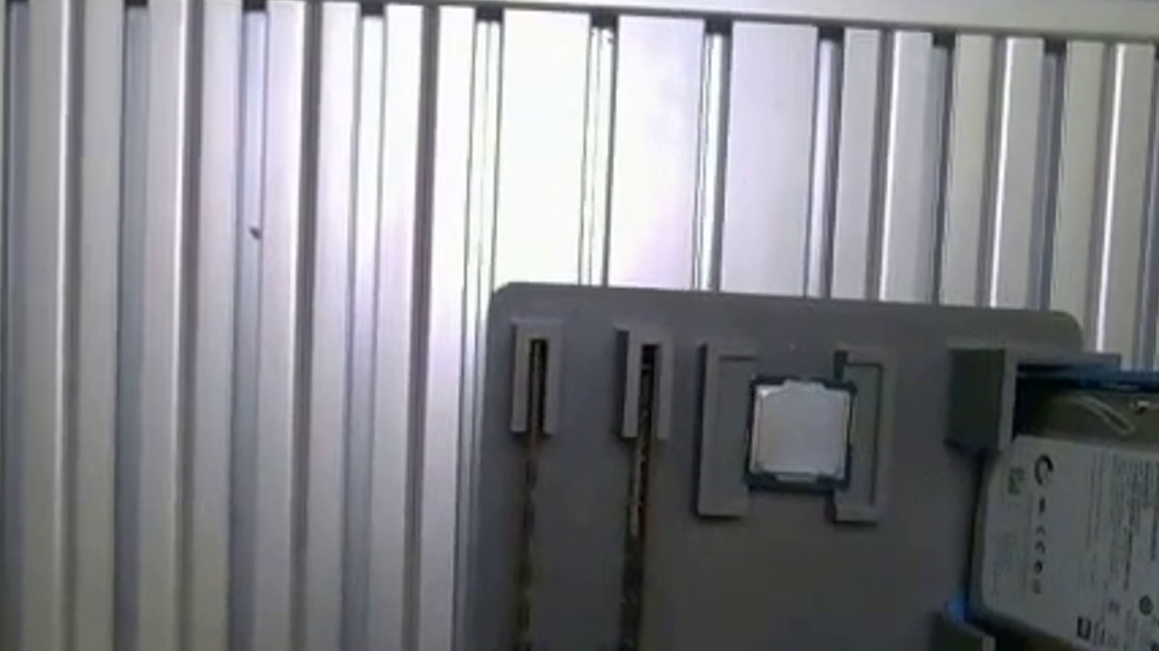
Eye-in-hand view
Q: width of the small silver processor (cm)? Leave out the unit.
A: 3.3
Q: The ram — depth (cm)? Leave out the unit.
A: 36.4
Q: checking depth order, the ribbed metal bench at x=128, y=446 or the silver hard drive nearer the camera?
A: silver hard drive
